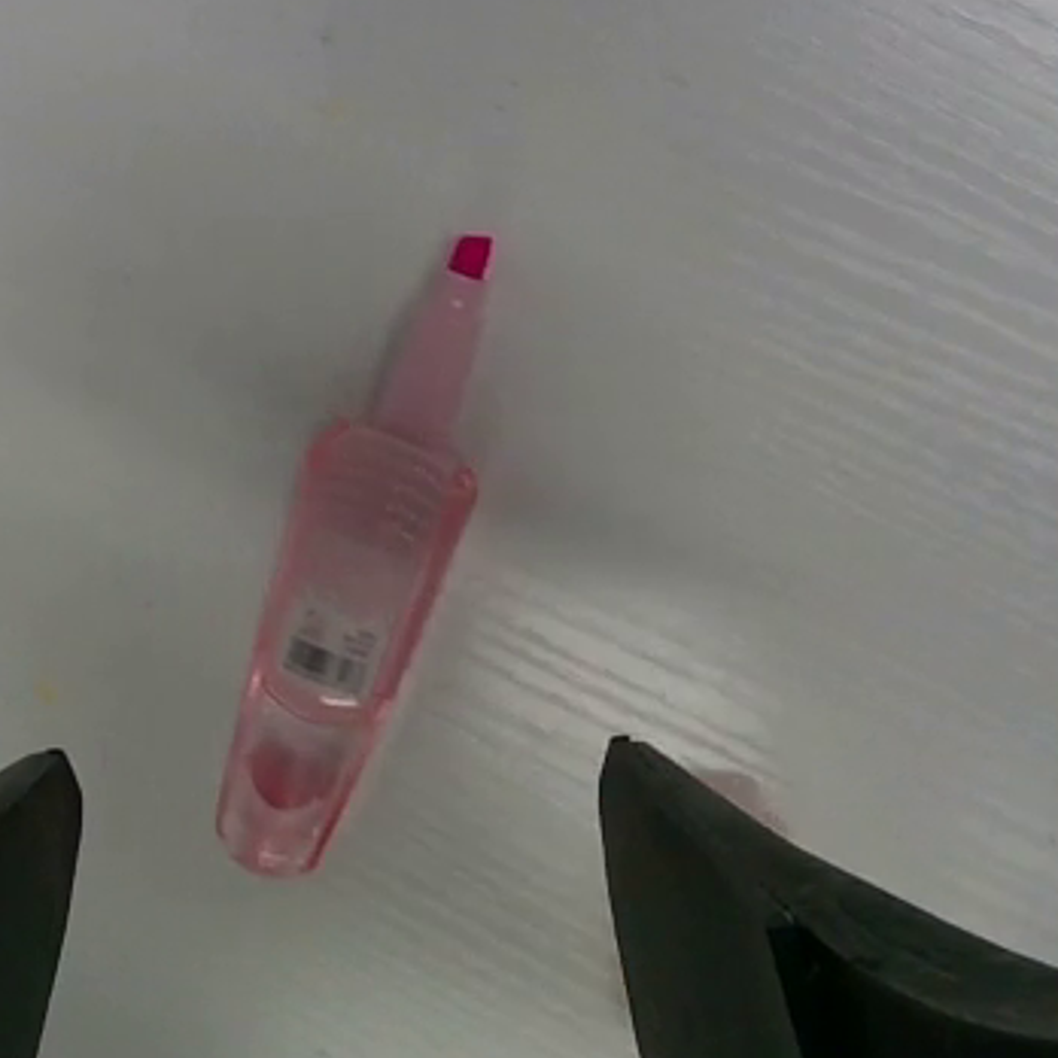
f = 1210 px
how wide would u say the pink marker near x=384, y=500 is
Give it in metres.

0.027 metres

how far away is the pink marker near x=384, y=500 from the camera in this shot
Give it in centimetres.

18.6 centimetres

